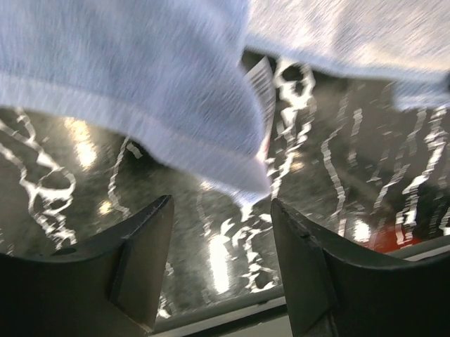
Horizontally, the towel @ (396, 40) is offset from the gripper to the right.
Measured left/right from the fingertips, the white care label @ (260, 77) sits 2.2 cm to the right.
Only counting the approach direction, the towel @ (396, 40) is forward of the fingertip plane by 8.1 cm.
